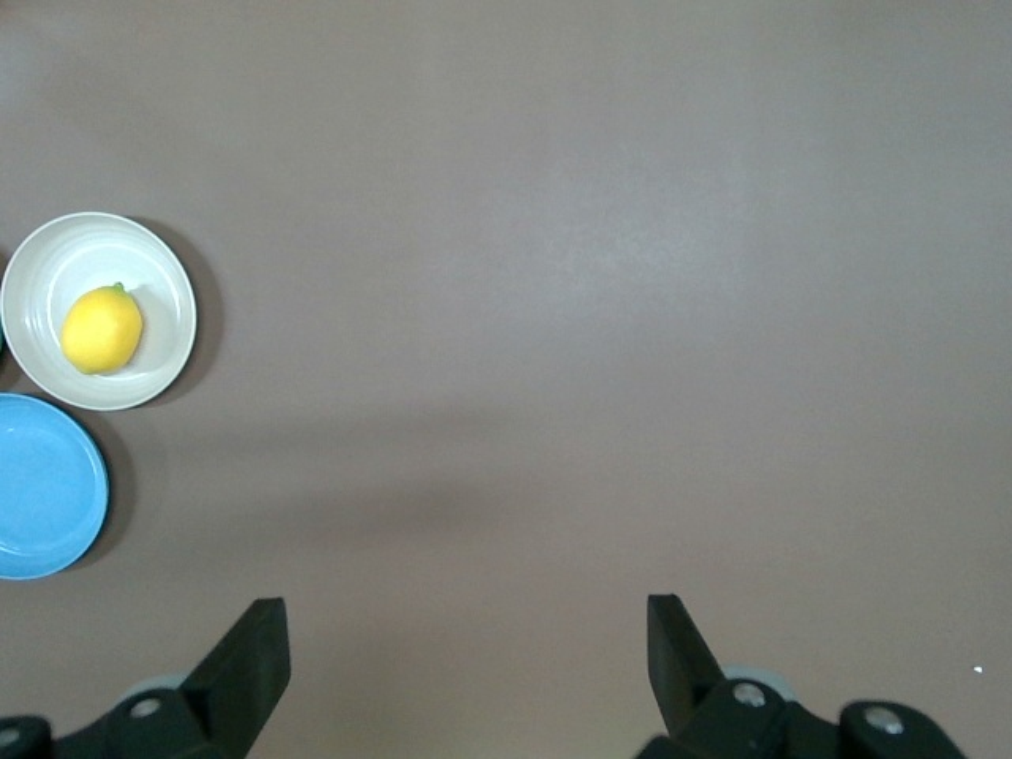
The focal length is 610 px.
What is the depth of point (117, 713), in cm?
10.2
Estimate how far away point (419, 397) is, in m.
0.630
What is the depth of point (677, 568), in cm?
64.1
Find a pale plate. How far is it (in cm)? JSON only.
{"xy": [75, 253], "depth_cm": 61.1}
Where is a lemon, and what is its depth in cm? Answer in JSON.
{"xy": [100, 336], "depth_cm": 57.6}
